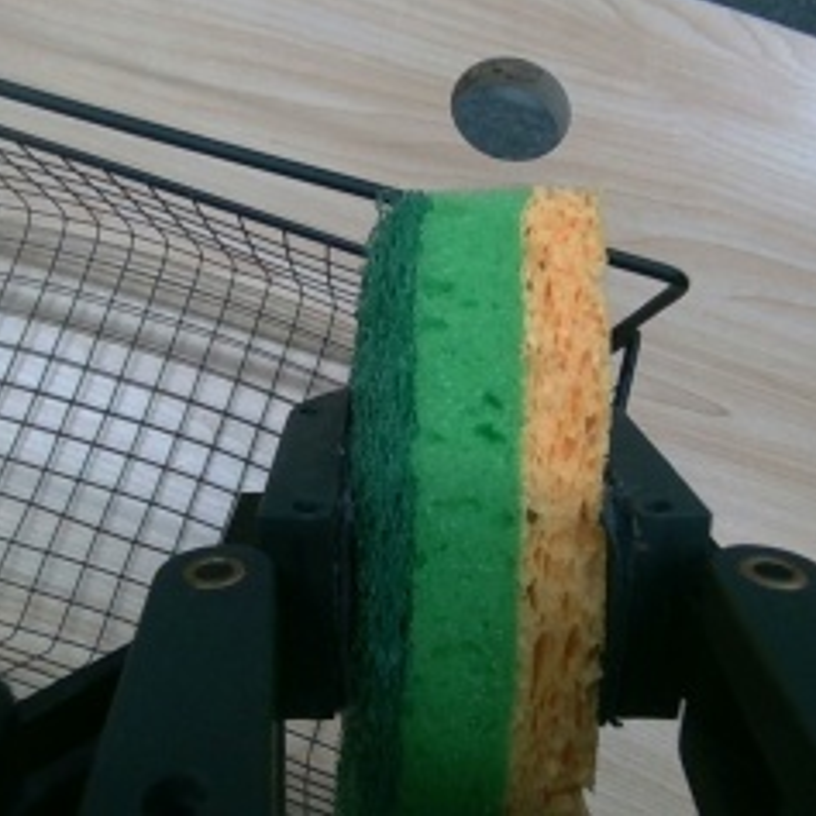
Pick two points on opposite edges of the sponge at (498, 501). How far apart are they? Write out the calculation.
True size ≈ 2.5 cm
Edges: (355, 497), (596, 505)
Apparent size = √((596 - 355)² + (505 - 497)²) = 241 px
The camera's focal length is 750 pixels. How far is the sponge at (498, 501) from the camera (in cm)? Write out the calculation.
Depth = focal length × true size / apparent size = 750 × 2.5 / 241 = 7.8 cm
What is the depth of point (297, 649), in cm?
8.1
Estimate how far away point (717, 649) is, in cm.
6.8
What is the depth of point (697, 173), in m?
0.304
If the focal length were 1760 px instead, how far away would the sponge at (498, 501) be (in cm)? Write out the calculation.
Depth = focal length × true size / apparent size = 1760 × 2.5 / 241 = 18.3 cm
